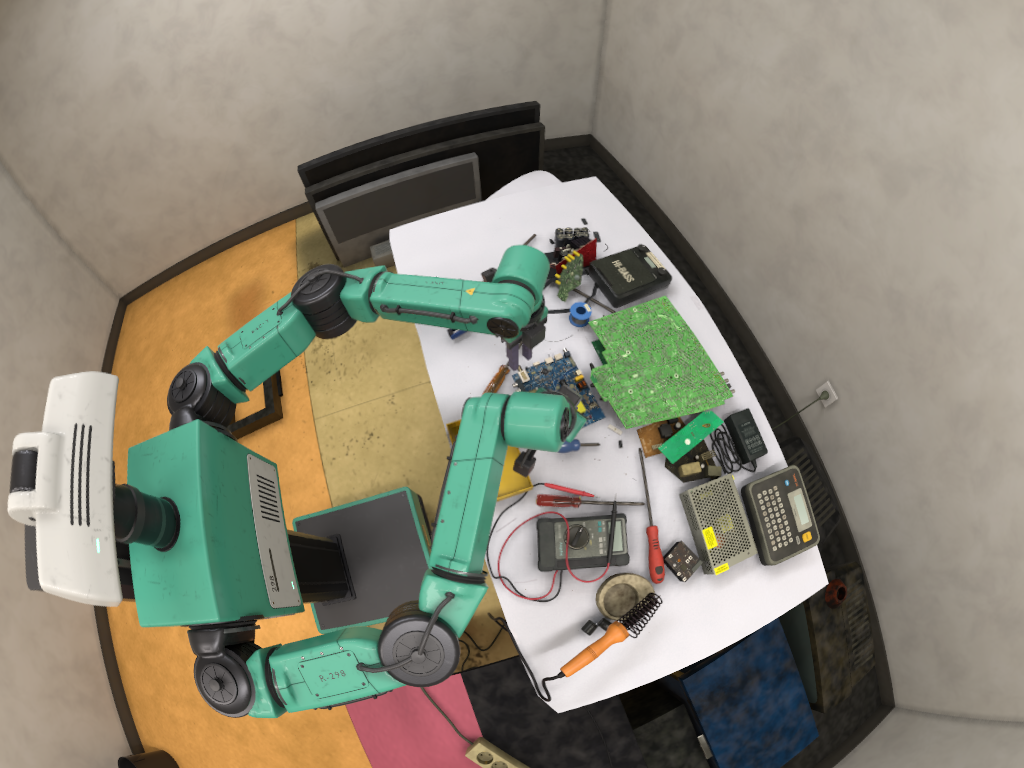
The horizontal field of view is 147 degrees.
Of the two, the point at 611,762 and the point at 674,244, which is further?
the point at 674,244

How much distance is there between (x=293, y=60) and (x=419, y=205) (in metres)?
1.068

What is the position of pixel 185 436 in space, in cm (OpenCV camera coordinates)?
(-41.0, 6.6, 37.9)

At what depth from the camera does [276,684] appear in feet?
0.963

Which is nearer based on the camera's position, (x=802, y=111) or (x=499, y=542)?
(x=499, y=542)

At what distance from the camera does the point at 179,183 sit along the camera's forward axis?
59.41 inches

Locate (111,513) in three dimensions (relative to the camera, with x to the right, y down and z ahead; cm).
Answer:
(-34.0, 11.0, 20.1)

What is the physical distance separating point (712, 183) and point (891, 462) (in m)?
1.395

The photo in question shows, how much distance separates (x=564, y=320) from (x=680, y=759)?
1.285 meters

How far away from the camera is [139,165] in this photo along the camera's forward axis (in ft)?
4.142

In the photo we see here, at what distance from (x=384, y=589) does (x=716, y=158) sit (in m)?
2.093

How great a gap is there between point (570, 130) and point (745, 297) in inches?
63.27

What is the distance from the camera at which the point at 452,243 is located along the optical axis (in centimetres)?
94.2

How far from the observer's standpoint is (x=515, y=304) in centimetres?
46.7

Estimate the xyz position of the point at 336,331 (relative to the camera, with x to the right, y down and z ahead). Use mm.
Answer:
(-261, -78, 550)

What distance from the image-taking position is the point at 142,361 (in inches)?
66.85

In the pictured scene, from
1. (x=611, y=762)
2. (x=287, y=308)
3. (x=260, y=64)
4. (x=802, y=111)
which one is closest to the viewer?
(x=287, y=308)

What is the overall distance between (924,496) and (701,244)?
4.997 ft

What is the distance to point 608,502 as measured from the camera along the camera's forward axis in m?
0.658

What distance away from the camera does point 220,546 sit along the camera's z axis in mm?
351

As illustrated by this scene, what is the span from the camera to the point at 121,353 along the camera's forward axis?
1733 mm

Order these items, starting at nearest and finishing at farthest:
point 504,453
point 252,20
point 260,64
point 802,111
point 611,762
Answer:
point 504,453 → point 611,762 → point 802,111 → point 252,20 → point 260,64

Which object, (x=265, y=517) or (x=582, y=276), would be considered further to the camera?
(x=582, y=276)
